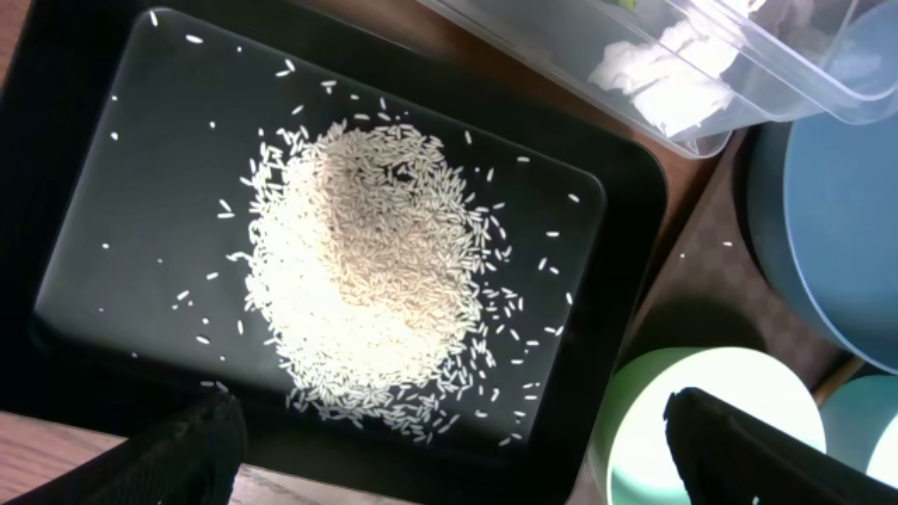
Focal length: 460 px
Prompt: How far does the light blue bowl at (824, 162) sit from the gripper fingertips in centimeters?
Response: 30.3

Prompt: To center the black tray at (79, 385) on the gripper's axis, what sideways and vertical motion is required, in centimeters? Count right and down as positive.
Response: [-16.5, 6.8]

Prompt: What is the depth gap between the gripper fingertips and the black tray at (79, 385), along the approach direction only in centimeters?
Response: 8.2

